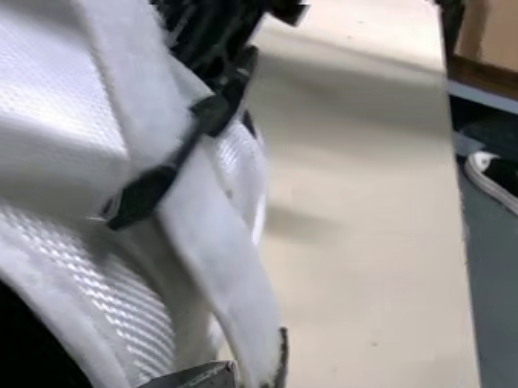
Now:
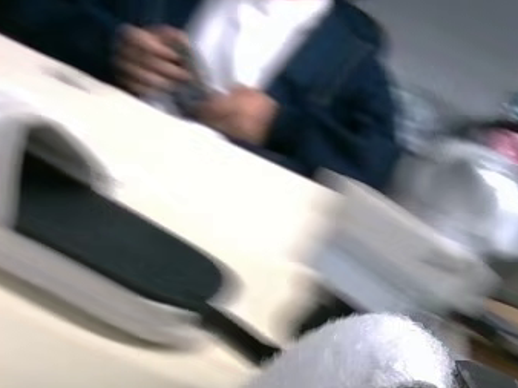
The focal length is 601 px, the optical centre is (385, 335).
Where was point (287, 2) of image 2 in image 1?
out of view
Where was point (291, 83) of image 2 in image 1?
out of view
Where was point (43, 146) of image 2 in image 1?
out of view
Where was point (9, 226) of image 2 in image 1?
out of view
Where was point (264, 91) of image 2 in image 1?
out of view
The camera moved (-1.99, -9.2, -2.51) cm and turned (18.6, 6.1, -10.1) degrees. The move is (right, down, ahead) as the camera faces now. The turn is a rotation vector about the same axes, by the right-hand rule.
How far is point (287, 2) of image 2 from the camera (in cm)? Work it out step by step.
Same point in image 1: out of view, so can't triangulate
Depth ≈ 108.1 cm
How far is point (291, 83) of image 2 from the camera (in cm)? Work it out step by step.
Same point in image 1: out of view, so can't triangulate
Depth ≈ 104.8 cm
